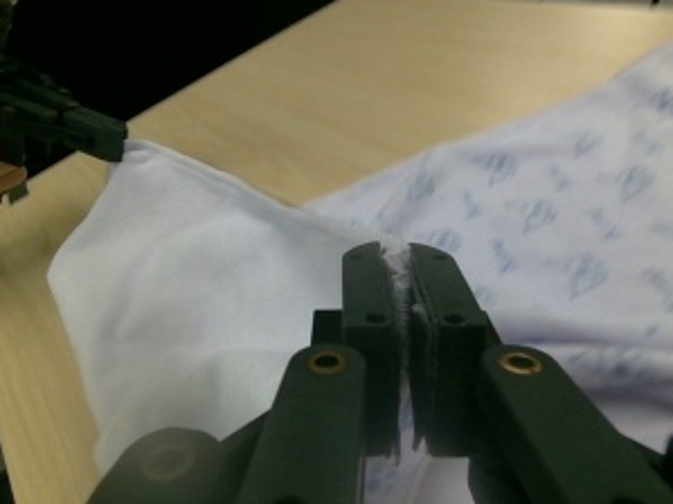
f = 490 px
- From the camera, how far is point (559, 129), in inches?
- approx. 13.6 in
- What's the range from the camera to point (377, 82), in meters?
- approx. 0.484 m
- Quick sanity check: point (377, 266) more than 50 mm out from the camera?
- yes
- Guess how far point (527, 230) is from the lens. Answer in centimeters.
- approx. 29.2 cm
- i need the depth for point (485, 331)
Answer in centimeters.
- approx. 7.7 cm
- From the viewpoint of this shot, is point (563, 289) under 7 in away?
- no
